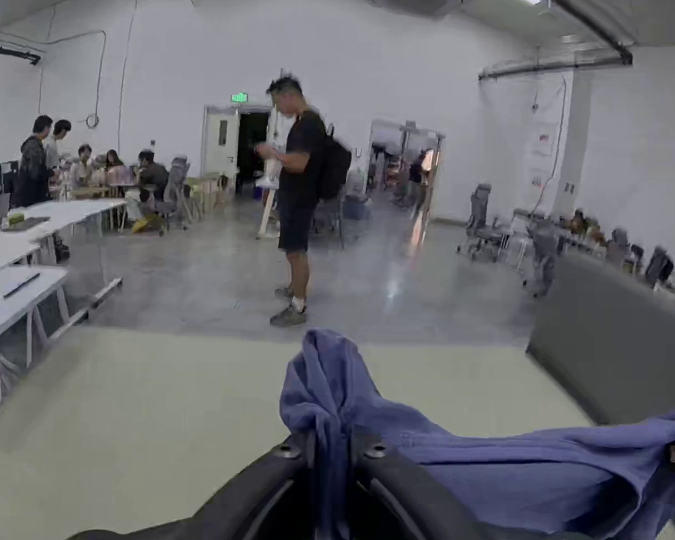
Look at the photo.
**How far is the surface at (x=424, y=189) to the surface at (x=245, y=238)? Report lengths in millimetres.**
4839 millimetres

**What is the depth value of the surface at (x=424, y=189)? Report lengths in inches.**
286.8 inches

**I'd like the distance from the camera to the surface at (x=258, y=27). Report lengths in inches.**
201.9 inches

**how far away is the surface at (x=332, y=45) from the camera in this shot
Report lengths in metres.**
5.512 metres

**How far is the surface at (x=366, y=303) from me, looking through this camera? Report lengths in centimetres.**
274.4 centimetres

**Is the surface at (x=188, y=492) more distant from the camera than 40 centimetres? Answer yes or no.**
yes

